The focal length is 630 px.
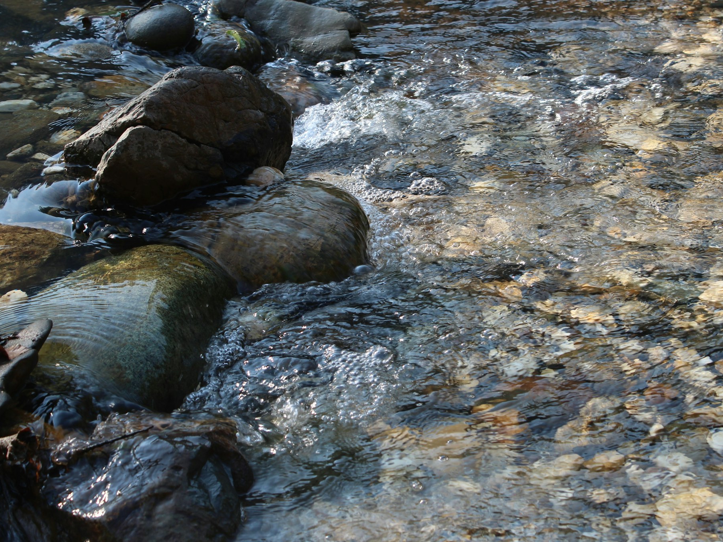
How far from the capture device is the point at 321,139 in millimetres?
5660

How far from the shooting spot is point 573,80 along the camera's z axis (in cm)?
612

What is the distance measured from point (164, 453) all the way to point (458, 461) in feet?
3.46

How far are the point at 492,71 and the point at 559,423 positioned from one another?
486cm

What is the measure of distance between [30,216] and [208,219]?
129 cm

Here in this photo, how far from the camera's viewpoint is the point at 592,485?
2170 millimetres

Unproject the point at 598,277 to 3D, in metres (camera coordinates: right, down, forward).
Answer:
(1.28, 0.03, 3.41)

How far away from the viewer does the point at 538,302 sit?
3273mm

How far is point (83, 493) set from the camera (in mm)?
2079

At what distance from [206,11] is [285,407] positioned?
6.70 meters

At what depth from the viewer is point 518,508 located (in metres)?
2.12

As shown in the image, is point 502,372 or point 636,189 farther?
point 636,189

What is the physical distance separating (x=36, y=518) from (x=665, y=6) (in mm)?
8358

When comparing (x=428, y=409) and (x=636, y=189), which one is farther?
(x=636, y=189)

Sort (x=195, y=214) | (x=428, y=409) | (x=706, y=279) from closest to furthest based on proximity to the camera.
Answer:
(x=428, y=409), (x=706, y=279), (x=195, y=214)

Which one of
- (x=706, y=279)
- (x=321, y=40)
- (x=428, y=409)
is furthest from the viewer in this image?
(x=321, y=40)

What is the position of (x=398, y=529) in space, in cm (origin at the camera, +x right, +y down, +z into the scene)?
(12, 86, 209)

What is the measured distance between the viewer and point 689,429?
7.66 ft

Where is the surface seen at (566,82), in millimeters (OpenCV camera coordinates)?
(1979, -1829, 6107)

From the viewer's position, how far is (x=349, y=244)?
3.87 metres

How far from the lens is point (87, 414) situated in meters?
2.35

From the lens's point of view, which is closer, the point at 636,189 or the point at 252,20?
the point at 636,189

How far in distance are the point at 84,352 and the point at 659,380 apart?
2409 millimetres
